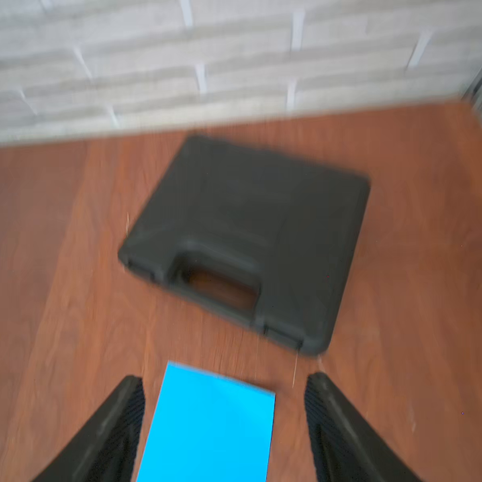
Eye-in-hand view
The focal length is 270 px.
In this photo, is the paper at column 213, row 415 on the right or the left side of the gripper?
left
Given a maximum fingertip travel of 0.1 meters, is the black case at column 253, row 215 out of reach of the gripper? (yes/no)
yes
Which direction in the image, down or up, should the paper at column 213, row 415 be moved toward the black case at column 253, row 215?
up
